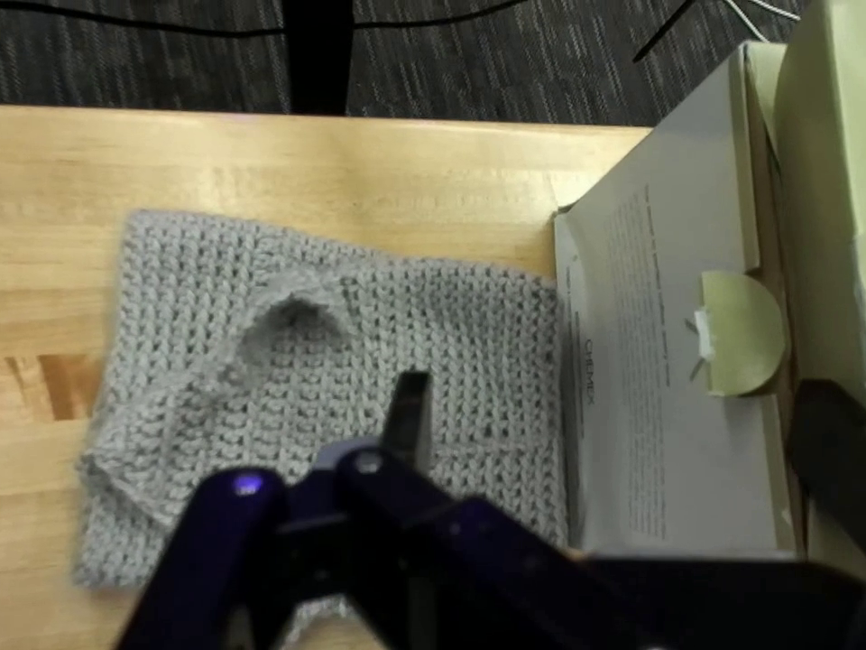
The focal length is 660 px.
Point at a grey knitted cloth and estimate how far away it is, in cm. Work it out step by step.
Location: (347, 361)
Endpoints: (97, 399), (559, 399)
Apparent span = 559 - 97 = 462 px
Physical span ≈ 18.2 cm
Depth = focal length · physical span / apparent span = 660 · 18.2 / 462 = 26.0 cm
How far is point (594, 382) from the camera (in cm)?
26.0
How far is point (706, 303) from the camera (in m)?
0.17
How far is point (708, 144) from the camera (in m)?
0.18
